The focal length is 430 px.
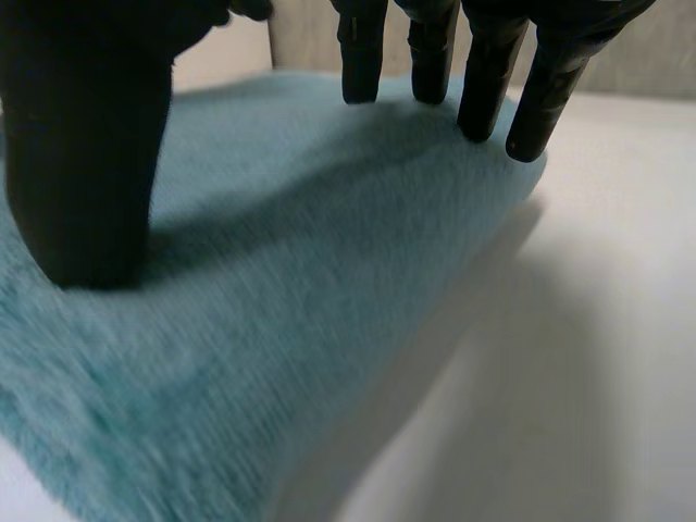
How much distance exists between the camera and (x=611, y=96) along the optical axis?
0.526m

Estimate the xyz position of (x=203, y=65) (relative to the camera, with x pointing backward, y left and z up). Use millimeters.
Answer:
(-750, 247, 338)

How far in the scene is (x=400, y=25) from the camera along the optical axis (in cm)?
66.8

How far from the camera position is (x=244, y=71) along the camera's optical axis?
2.673 ft

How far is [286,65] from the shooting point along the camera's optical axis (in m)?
0.861

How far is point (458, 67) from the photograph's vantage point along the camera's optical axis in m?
0.634

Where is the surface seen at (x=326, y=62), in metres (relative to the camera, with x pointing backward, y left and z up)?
(-0.792, 0.032, 0.361)

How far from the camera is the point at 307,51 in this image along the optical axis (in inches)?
31.98

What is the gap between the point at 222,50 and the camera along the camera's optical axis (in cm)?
76.9

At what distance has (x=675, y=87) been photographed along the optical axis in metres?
0.483

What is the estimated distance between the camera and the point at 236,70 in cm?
80.1

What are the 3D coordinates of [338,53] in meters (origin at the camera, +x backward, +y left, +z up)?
(-0.767, 0.010, 0.366)
